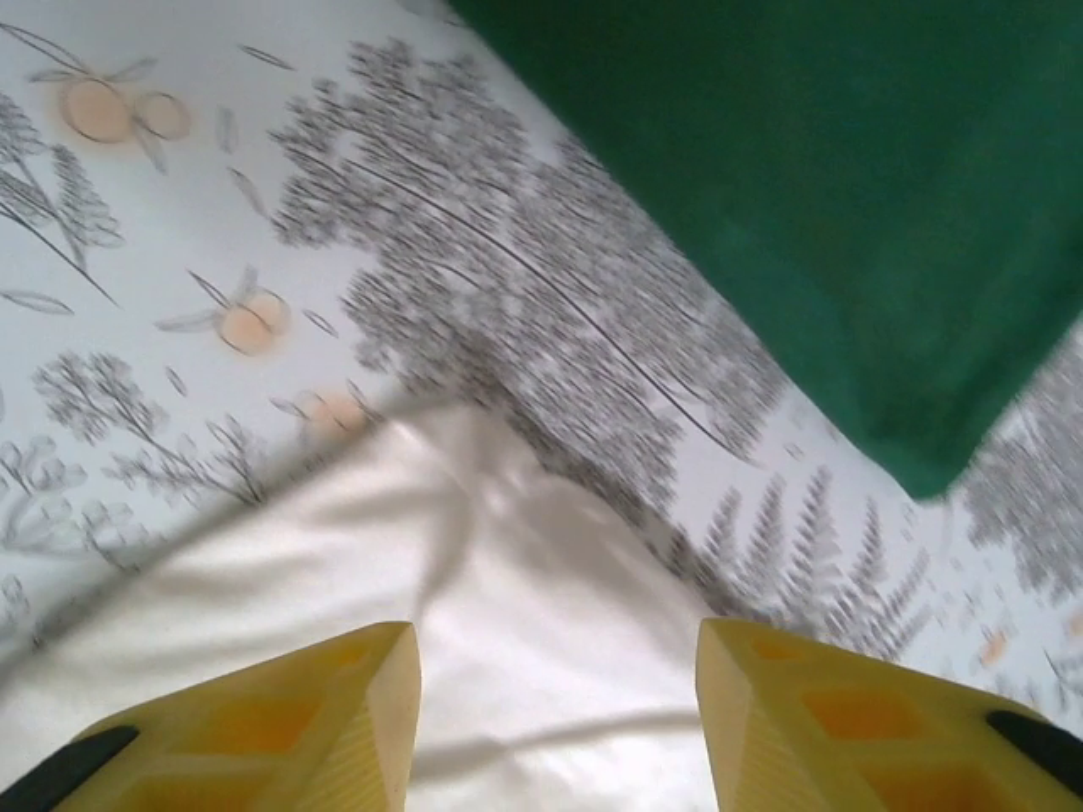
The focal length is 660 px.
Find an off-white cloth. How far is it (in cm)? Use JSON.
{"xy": [559, 633], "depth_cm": 19.7}
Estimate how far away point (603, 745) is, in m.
0.215
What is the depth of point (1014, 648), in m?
0.300
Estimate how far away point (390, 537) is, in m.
0.169
